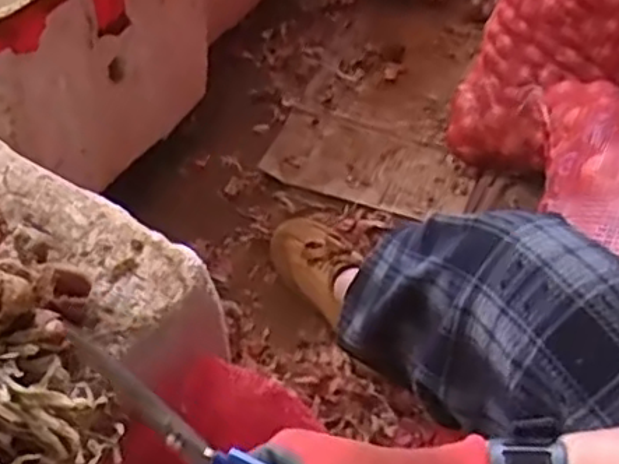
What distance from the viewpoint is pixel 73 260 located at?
0.647 metres

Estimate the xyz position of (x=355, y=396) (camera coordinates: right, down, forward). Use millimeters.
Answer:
(52, 189, 915)

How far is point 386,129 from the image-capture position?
51.96 inches

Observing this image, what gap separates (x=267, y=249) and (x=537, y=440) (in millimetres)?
704

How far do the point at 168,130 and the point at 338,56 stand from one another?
444 millimetres

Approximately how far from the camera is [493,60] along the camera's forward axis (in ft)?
4.052

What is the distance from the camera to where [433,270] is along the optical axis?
58.4 centimetres

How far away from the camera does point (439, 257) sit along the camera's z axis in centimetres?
57.1

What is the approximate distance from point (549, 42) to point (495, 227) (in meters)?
0.665

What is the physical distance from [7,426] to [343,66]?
110.4cm

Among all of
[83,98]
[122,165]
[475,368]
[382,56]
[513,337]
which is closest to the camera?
[513,337]

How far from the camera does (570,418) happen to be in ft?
1.516

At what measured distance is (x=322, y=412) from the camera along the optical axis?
88.7 centimetres

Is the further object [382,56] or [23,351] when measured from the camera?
[382,56]

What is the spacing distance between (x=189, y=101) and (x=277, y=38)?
0.357 metres

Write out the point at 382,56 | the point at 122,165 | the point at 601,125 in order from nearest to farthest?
1. the point at 601,125
2. the point at 122,165
3. the point at 382,56

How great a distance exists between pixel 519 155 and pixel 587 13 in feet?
0.731

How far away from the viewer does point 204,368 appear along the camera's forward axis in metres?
0.657

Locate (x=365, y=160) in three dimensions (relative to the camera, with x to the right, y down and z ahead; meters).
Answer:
(0.087, -0.115, 1.251)

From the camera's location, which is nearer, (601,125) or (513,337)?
(513,337)

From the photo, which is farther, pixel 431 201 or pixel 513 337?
pixel 431 201

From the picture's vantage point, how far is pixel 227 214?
1.169 metres

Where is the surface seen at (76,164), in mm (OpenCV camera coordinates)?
(-309, -90, 1004)
